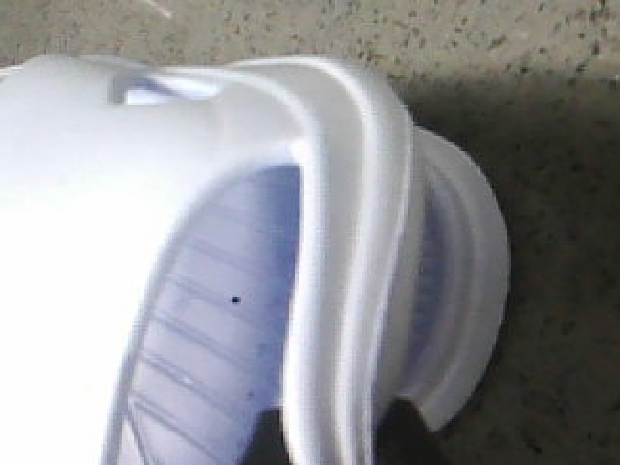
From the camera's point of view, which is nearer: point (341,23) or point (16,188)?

Point (16,188)

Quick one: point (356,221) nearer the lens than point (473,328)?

Yep

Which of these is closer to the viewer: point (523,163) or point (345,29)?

Point (523,163)

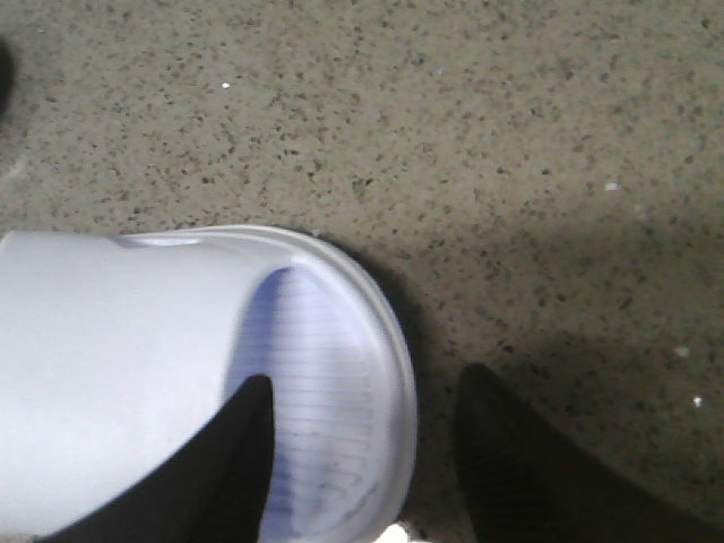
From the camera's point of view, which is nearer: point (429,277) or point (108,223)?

Point (429,277)

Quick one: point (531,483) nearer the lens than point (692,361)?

Yep

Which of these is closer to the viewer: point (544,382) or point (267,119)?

Point (544,382)

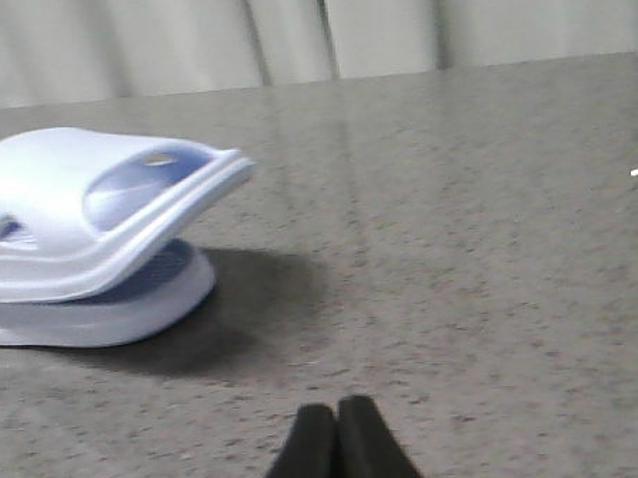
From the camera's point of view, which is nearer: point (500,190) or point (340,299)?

Point (340,299)

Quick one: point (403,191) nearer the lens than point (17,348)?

Nope

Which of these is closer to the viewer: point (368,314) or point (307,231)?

Point (368,314)

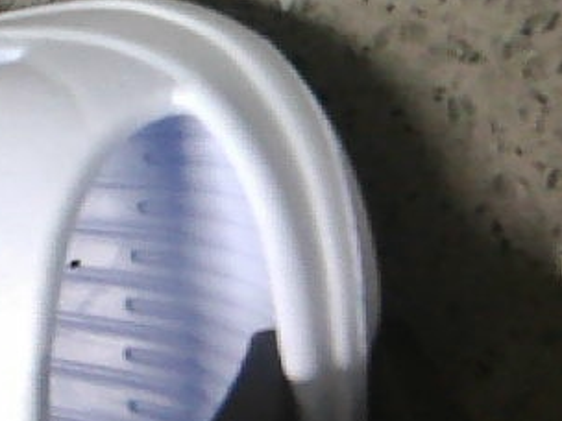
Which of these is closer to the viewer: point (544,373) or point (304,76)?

Point (544,373)

